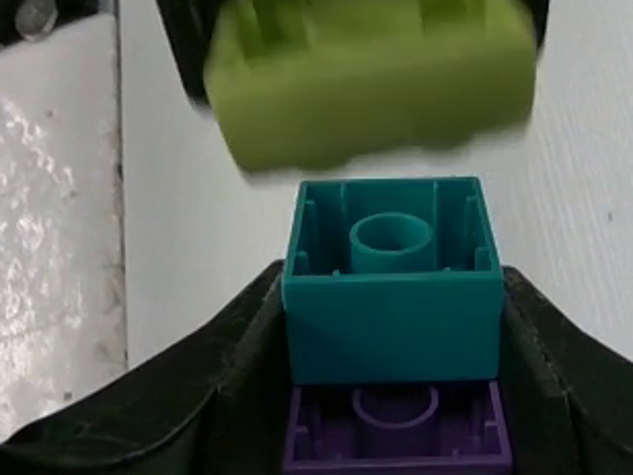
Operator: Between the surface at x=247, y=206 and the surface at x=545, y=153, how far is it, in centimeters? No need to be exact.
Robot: 15 centimeters
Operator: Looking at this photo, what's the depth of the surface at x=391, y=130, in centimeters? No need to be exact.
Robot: 8 centimeters
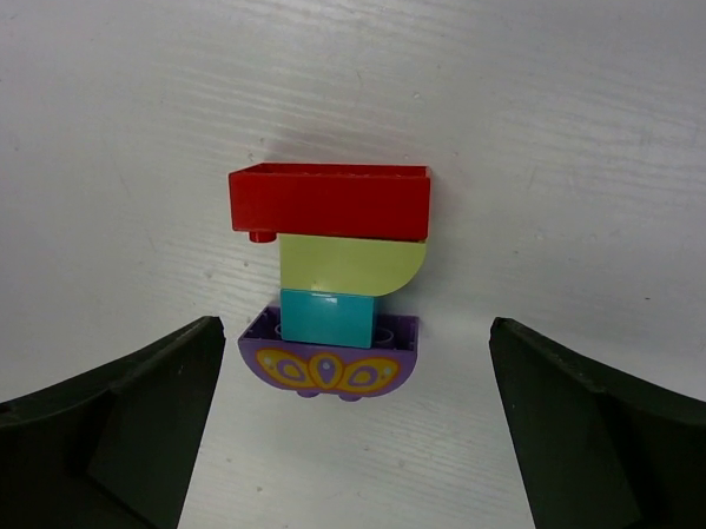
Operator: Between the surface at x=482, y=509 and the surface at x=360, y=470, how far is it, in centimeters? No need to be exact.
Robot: 6 centimeters
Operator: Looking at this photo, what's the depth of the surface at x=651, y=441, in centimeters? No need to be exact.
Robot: 7 centimeters
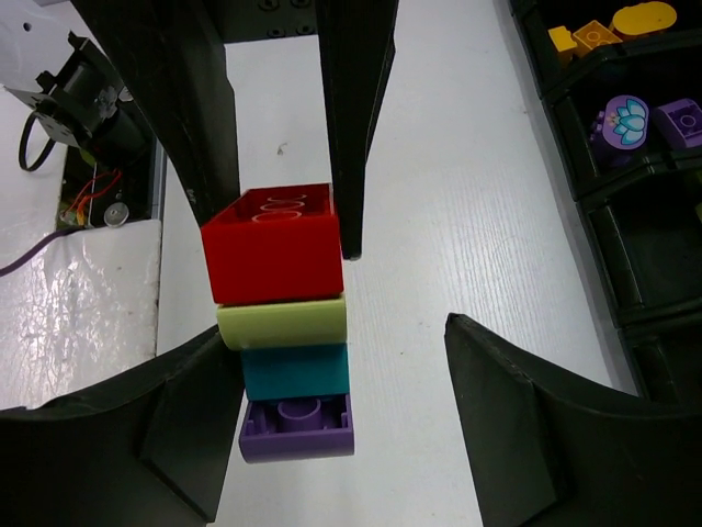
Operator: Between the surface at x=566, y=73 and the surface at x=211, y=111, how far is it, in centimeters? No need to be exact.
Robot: 42 centimeters
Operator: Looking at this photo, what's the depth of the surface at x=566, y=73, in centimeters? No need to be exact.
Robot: 42 centimeters
